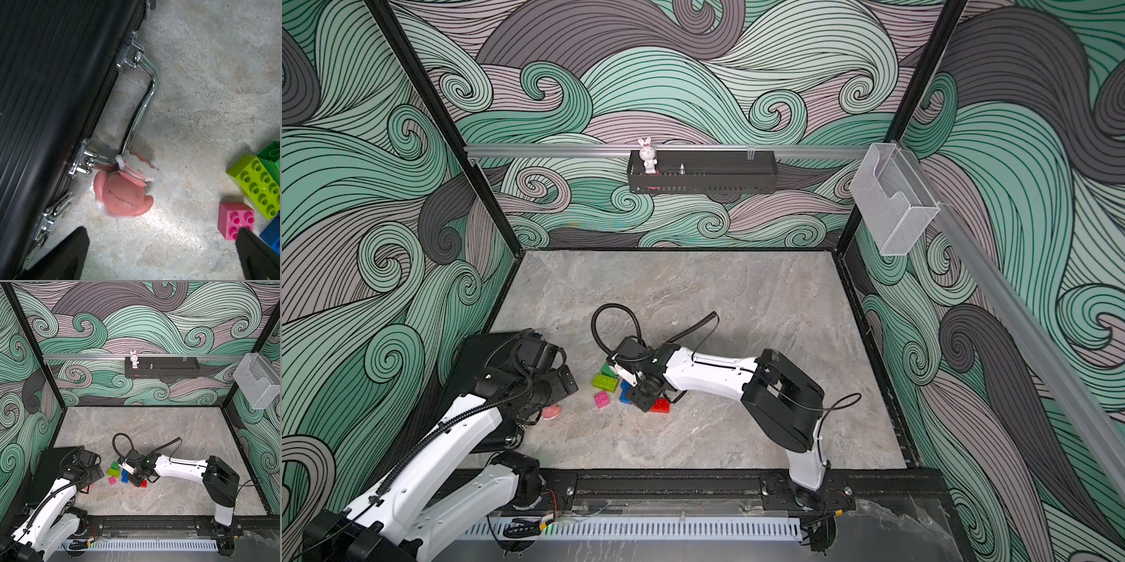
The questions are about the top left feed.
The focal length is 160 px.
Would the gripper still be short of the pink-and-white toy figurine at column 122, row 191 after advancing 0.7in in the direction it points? yes
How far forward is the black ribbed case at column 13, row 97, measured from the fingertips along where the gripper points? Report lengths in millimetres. about 35mm
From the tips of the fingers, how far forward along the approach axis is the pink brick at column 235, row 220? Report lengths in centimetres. about 5.2cm
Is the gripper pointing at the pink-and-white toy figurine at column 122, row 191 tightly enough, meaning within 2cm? no
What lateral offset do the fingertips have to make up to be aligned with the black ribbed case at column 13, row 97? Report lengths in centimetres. 9.1cm to the left
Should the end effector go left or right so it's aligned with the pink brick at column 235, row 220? right
